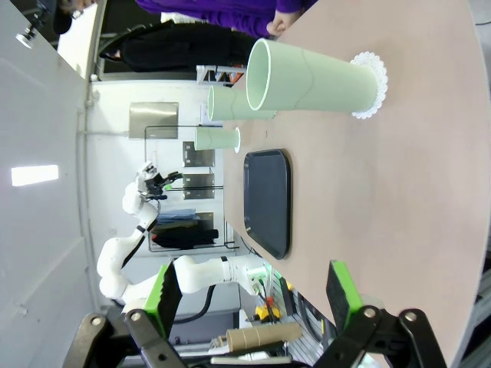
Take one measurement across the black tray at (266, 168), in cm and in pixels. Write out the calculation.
Physical size ~ 26.2 cm
Edges: (267, 150), (267, 251)
Apparent size = 251 - 150 = 101 px
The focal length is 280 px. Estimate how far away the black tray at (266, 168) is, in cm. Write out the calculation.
Distance from the camera = focal length * physical size / apparent size = 280 * 26.2 / 101 = 72.6 cm
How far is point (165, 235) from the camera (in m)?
4.231
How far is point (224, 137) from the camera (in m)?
1.011
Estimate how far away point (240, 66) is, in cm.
304.3
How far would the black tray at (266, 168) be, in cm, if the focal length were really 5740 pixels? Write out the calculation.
Distance from the camera = focal length * physical size / apparent size = 5740 * 26.2 / 101 = 1489.0 cm
